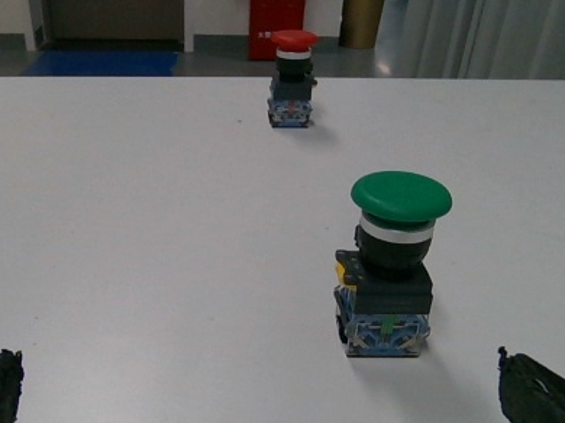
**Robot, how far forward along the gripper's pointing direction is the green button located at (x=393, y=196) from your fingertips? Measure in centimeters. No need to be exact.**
12cm or so.

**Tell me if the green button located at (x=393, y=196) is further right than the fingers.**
yes

